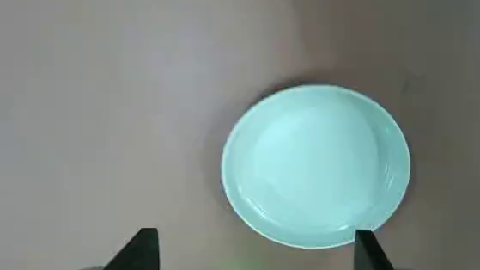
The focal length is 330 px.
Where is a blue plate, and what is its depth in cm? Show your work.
Position in the image: (315, 160)
Opposite edges: (221, 166), (410, 166)
Apparent size = 410 − 221 = 189 px
Actual size ≈ 19.4 cm
Distance = focal length × actual size / apparent size = 330 × 19.4 / 189 = 33.9 cm
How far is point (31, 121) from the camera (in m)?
0.357
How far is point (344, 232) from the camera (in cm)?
38.5
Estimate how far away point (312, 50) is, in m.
0.319
